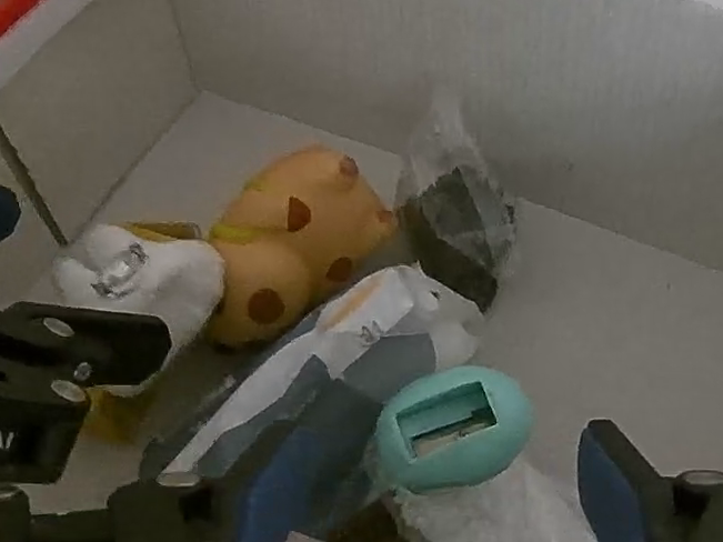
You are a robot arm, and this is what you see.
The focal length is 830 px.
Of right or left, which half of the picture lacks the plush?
right
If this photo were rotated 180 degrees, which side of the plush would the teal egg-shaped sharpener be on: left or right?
left
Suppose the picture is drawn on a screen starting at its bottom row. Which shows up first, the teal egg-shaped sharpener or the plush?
the teal egg-shaped sharpener
